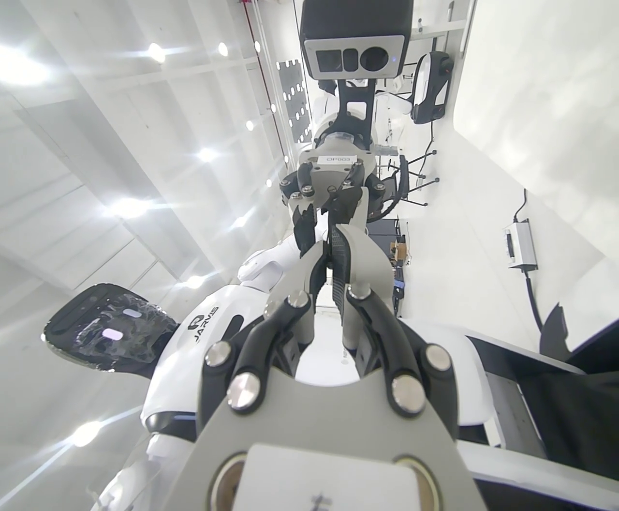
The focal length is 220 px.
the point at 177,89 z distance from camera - 14 ft.
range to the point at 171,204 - 14 ft.
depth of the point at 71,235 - 10 ft.
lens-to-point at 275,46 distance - 20 ft.
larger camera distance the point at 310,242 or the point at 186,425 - The point at 186,425.
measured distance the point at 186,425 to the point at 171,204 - 16 ft.
